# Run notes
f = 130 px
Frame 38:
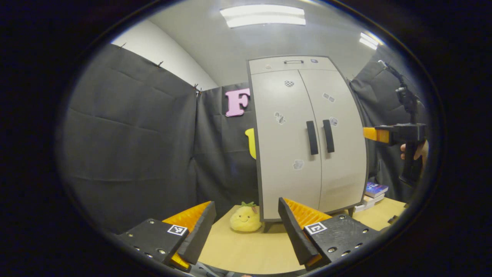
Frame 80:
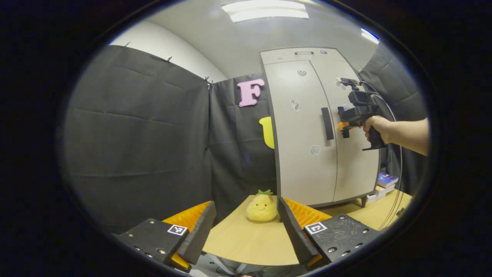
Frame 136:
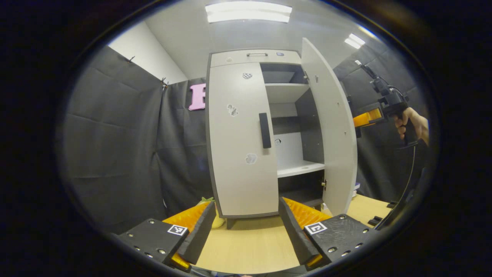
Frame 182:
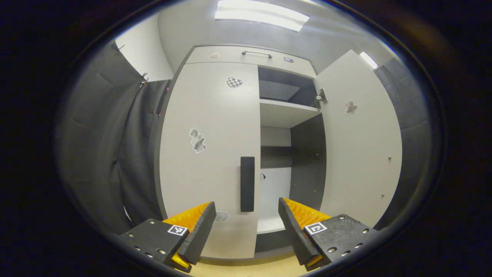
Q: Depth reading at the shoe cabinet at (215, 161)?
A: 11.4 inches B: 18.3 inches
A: A
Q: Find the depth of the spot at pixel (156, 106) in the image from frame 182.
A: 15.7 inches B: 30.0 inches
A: B
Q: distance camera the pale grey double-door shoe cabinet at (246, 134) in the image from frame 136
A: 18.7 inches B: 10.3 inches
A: A
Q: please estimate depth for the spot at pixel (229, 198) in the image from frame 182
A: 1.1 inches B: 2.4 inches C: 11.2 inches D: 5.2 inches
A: C
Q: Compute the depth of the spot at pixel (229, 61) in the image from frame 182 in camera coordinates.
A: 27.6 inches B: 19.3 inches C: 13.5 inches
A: C
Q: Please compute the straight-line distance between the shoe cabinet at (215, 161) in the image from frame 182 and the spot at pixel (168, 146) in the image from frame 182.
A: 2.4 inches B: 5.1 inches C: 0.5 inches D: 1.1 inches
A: B
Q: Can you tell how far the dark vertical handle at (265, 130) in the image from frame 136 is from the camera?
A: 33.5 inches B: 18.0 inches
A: B
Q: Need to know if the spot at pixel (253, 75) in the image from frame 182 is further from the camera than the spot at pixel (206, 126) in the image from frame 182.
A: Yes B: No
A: A
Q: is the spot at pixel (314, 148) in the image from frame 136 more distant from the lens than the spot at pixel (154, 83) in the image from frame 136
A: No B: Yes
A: A
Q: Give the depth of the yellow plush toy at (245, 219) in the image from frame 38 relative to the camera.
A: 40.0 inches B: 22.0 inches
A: B
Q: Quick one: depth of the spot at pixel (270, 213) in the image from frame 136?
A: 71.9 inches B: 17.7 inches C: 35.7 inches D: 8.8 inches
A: B
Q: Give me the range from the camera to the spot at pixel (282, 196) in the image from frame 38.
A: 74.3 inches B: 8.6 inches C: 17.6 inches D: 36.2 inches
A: C
